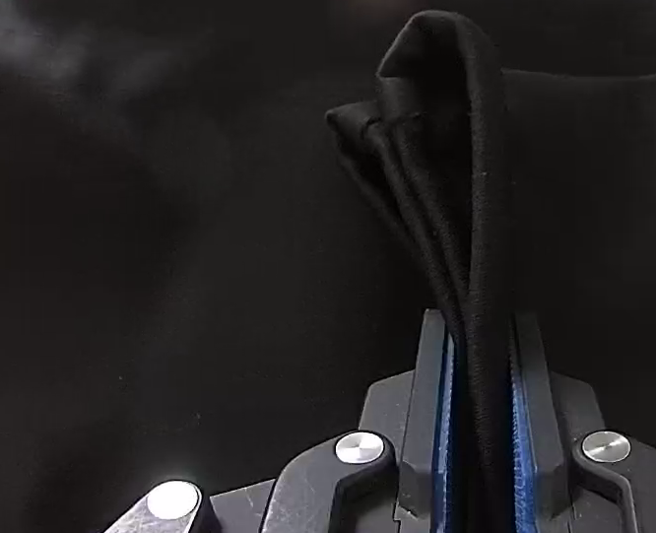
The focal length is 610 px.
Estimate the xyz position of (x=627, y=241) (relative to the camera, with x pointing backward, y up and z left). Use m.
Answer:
(-0.151, 0.005, -0.081)

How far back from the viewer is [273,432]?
0.14 metres

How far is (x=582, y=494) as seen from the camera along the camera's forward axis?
0.240ft

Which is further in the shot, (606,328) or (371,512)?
(606,328)

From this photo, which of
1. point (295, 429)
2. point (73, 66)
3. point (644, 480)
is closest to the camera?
point (644, 480)

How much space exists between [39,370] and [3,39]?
0.10m

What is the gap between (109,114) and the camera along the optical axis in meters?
0.17

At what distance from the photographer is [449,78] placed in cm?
13.1

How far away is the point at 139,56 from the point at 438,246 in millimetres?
112

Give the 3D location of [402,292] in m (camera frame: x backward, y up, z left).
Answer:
(-0.149, -0.006, -0.018)

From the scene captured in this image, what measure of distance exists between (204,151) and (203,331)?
5.1cm

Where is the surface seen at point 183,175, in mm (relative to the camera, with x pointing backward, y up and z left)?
(-165, 24, 41)

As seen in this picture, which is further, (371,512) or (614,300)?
(614,300)

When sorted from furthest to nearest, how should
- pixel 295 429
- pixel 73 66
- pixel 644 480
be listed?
pixel 73 66, pixel 295 429, pixel 644 480

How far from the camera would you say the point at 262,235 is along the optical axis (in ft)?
0.52

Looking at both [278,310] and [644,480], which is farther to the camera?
[278,310]

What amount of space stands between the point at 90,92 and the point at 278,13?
0.06m

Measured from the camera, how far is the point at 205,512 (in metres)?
0.08

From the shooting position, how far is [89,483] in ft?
0.46

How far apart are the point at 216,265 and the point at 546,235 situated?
86mm

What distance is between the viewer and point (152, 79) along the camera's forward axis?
0.562 feet

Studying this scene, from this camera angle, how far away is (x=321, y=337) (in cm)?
14.7

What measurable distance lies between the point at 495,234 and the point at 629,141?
0.271 feet
